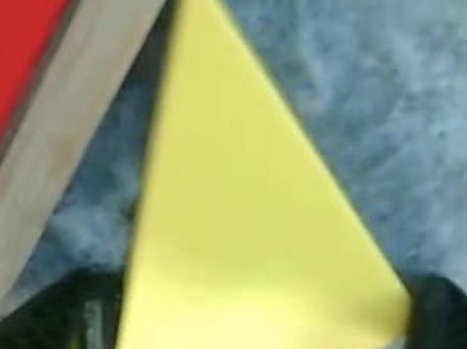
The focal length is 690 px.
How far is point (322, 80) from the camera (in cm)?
10.3
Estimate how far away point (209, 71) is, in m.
0.097
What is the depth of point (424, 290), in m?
0.110
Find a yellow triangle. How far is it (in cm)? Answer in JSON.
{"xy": [264, 291], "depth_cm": 10.8}
